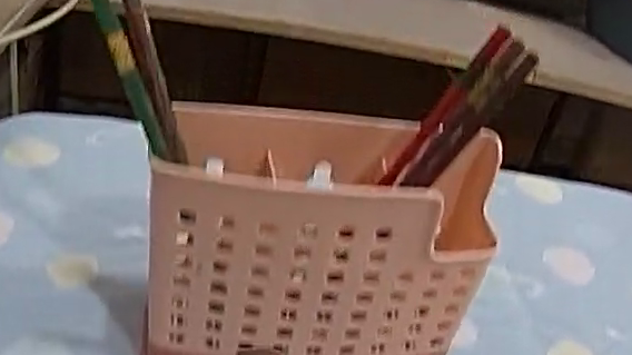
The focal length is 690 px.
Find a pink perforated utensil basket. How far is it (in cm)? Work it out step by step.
Position in the image: (357, 282)
Edges: (150, 241), (490, 262)
Span in pixels = sqrt((490 - 150)**2 + (262 - 241)**2) = 341 px
Physical span ~ 17.6 cm
Depth = focal length * physical span / span in pixels = 690 * 17.6 / 341 = 35.6 cm
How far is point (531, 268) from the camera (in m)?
0.508
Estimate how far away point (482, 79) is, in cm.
31.9
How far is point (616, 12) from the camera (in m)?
0.849
